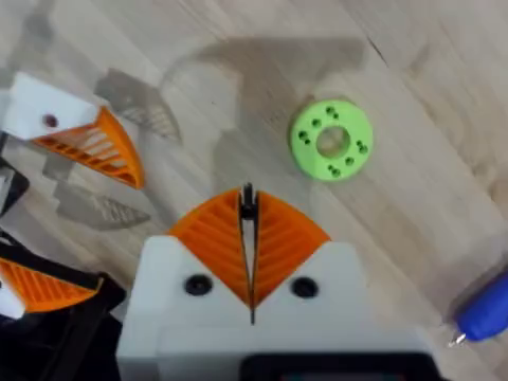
How wide is the green disc, so I know how far to open the claw? -> My estimate is 88 mm.
Compute the depth of the green disc in camera coordinates. -> Estimated at 411 mm.
